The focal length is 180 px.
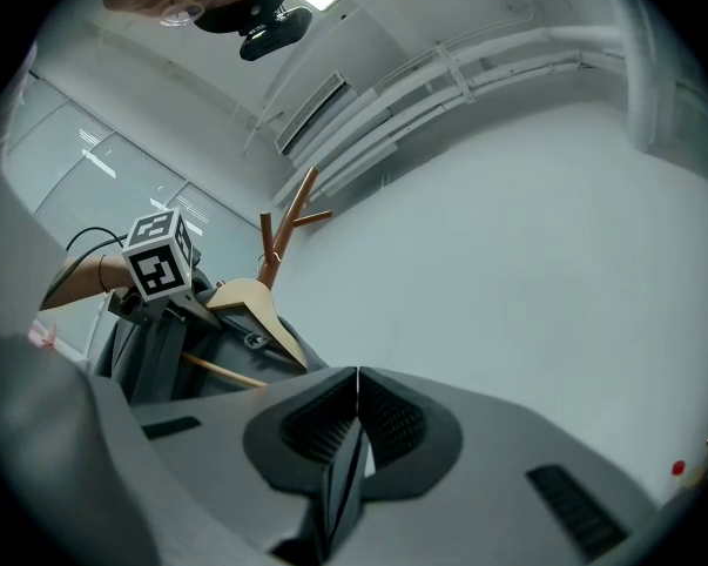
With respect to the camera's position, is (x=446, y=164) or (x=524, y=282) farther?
(x=446, y=164)

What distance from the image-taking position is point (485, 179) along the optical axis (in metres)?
0.651

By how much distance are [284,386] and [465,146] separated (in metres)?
1.344

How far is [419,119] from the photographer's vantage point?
78.4 centimetres

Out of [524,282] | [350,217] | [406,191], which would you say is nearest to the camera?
[524,282]

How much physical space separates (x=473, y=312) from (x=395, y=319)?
303 millimetres

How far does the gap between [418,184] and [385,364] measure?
0.979 metres

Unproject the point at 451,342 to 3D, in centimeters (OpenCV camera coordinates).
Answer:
(32.0, 19.7, 52.5)

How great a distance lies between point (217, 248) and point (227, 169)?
0.632 metres

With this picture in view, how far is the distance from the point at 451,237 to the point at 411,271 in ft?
0.740

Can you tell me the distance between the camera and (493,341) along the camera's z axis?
43.1cm

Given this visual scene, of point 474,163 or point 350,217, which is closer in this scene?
point 474,163

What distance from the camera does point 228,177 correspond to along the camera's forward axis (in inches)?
41.76

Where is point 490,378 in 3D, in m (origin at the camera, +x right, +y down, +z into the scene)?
(0.384, 0.274, 0.392)

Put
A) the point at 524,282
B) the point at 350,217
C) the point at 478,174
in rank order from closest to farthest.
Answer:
the point at 524,282 < the point at 478,174 < the point at 350,217

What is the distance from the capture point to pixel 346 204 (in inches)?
54.17

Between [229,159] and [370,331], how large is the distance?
161.2 centimetres

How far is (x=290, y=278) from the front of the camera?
57.79 inches

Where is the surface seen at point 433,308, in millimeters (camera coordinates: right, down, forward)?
(295, 94, 618)

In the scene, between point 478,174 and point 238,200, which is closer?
point 478,174

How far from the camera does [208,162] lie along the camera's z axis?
949mm

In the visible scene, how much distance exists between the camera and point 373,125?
875 mm

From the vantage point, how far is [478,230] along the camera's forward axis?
604 mm
